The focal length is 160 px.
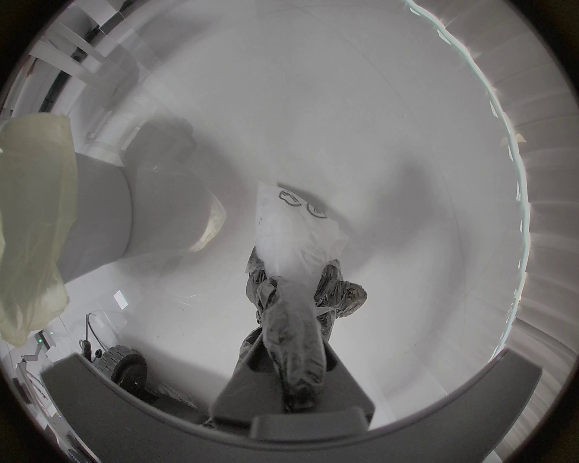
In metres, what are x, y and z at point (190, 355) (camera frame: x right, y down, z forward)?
(-0.188, 0.235, 0.219)

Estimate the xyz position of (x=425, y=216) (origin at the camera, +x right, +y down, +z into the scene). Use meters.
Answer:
(0.227, -0.026, 0.208)

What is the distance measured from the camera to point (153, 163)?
0.181 meters

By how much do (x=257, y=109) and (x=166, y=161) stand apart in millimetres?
151

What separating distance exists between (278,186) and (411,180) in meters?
0.206

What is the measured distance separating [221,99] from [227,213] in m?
0.172

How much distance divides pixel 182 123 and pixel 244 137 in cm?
10.6

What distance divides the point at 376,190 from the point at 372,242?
0.242 ft

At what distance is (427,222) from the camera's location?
20.9 cm

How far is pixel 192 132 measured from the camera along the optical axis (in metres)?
0.179

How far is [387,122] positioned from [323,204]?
0.568 feet

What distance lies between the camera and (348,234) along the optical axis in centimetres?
20.5

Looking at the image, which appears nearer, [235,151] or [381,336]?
[235,151]

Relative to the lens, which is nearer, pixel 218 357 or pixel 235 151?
pixel 235 151

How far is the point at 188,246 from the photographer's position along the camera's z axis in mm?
197

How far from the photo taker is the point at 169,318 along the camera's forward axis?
20.9cm

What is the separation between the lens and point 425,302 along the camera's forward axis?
9.00 inches

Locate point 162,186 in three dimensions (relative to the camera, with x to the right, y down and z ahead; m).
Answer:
(-0.186, -0.066, 0.186)

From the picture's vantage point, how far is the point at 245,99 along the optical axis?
6.96 inches

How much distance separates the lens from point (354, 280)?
0.699 ft
